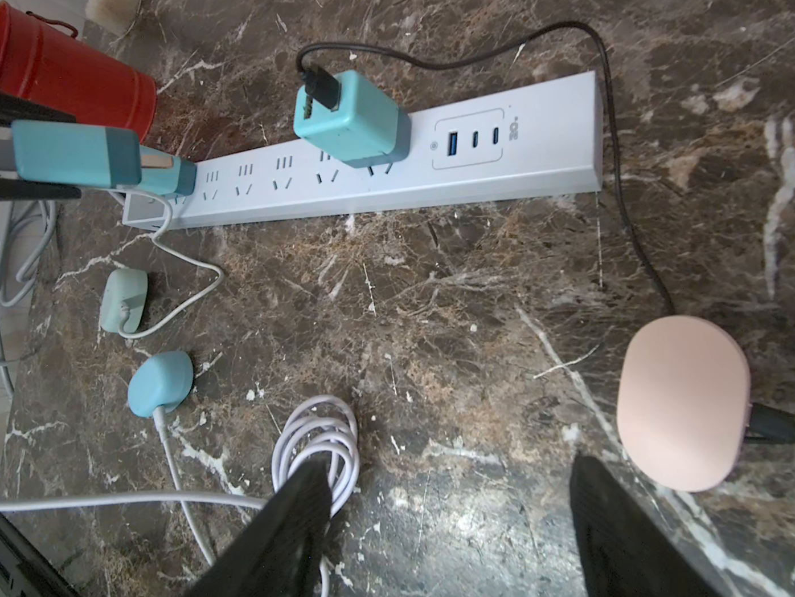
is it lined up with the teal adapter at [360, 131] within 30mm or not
Nope.
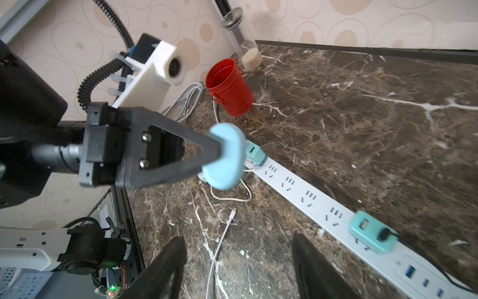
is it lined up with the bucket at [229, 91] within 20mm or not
Nope.
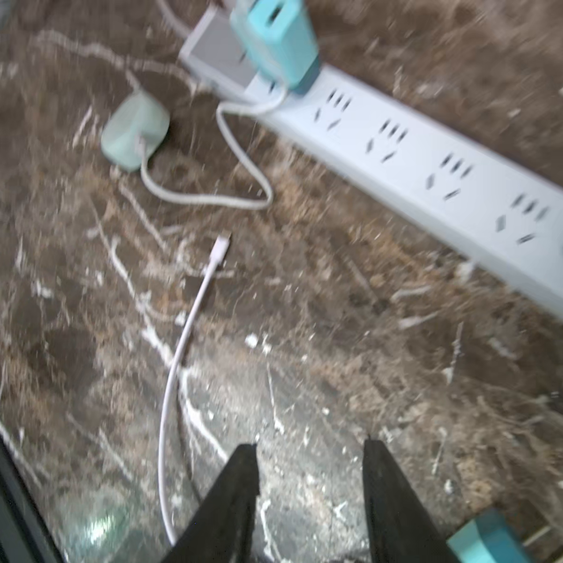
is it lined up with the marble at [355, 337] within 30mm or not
Nope.
